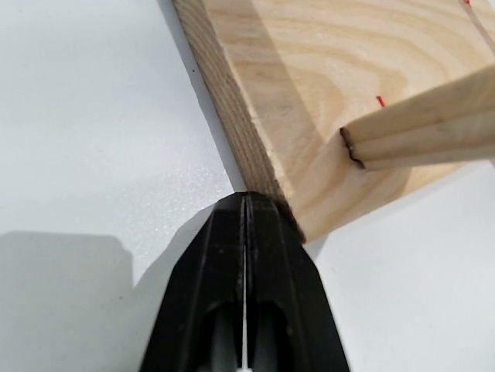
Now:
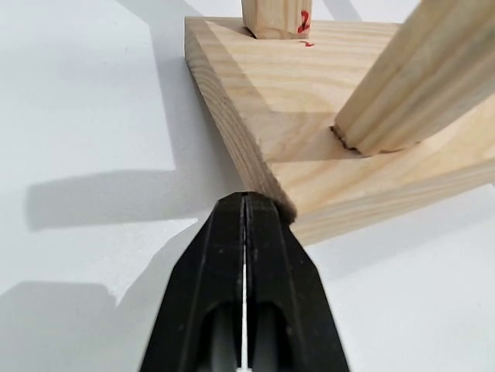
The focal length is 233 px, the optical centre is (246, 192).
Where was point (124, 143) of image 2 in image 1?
[37, 98]
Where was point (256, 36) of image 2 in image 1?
out of view
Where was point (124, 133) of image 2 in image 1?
[41, 84]
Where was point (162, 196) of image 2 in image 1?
[89, 181]
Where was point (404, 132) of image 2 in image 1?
moved
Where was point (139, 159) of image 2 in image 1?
[58, 123]
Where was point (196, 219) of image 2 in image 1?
[140, 218]
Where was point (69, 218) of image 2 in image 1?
out of view
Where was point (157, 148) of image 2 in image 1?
[89, 108]
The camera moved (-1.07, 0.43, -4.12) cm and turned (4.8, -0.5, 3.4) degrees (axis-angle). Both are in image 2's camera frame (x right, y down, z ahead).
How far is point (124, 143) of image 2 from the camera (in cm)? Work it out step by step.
Same point in image 1: (37, 98)
Lens distortion: small
With the camera's turn undone = (37, 98) rotated by (-4.8, 0.5, -3.4) degrees = (42, 133)
Disparity in x = 42 - 124 = -82 px
Pixels from centre = 42 - 246 = -204 px
Depth = (focal length × move right - pixels from centre × move ahead) / disparity = (233 × (-1.07) - (-204) × (-4.12)) / (-82) = (-249.31 - 840.48) / (-82) = -1089.79 / (-82) = 13.3 cm
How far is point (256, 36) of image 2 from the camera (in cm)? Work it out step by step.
Same point in image 1: out of view, so can't triangulate
Depth ≈ 14.0 cm
